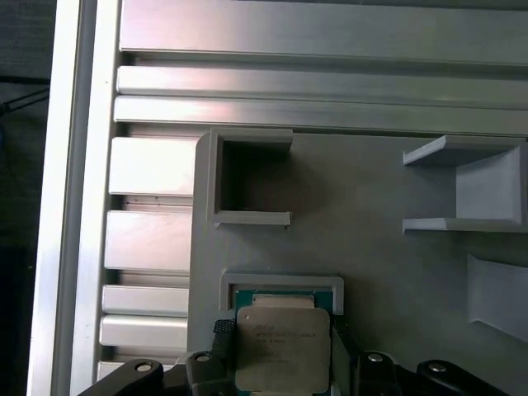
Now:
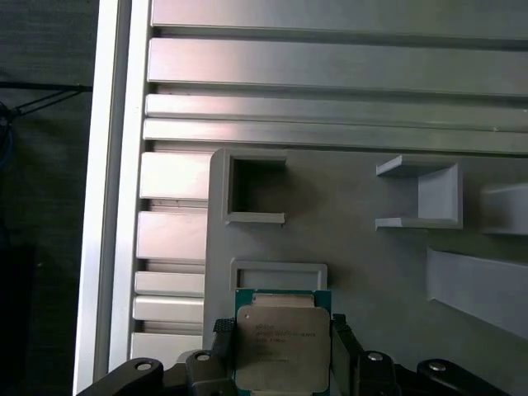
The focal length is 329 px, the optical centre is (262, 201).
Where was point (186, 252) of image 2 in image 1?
[167, 261]
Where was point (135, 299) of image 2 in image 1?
[103, 320]
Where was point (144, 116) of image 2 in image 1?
[116, 93]
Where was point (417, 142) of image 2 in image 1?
[452, 125]
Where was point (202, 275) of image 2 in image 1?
[186, 290]
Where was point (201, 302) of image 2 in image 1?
[184, 323]
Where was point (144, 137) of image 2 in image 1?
[115, 118]
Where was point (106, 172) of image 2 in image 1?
[68, 162]
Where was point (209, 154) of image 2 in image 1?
[195, 139]
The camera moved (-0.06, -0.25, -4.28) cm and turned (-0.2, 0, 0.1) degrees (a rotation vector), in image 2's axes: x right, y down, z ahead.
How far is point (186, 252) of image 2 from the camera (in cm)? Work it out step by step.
Same point in image 1: (167, 261)
Lens distortion: small
With the camera's turn undone = (167, 261) rotated by (0.2, 0, -0.1) degrees = (167, 260)
Parallax in x = 167 - 186 = -19 px
Pixels from centre = 167 - 262 = -95 px
Depth = (focal length * move right - pixels from centre * move ahead) / parallax = (329 * (-0.06) - (-95) * (-4.28)) / (-19) = (-19.74 - 406.6) / (-19) = -426.34 / (-19) = 22.4 cm
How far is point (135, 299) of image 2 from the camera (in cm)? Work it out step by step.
Same point in image 1: (103, 320)
Lens distortion: small
With the camera's turn undone = (103, 320) rotated by (0.2, 0, -0.1) degrees = (103, 319)
Parallax in x = 103 - 135 = -32 px
Pixels from centre = 103 - 262 = -159 px
Depth = (focal length * move right - pixels from centre * move ahead) / parallax = (329 * (-0.06) - (-159) * (-4.28)) / (-32) = (-19.74 - 680.52) / (-32) = -700.26 / (-32) = 21.9 cm
